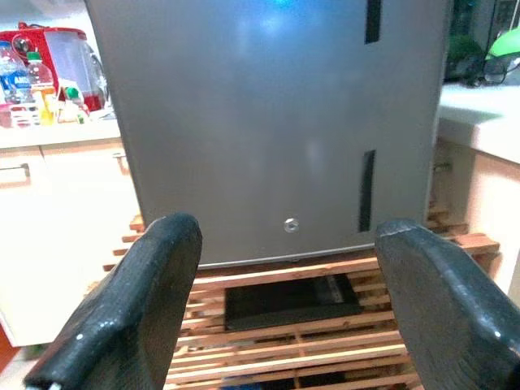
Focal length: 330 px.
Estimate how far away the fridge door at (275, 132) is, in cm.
41.4
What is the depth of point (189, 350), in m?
0.603
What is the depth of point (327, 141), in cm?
41.1
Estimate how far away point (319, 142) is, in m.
0.411
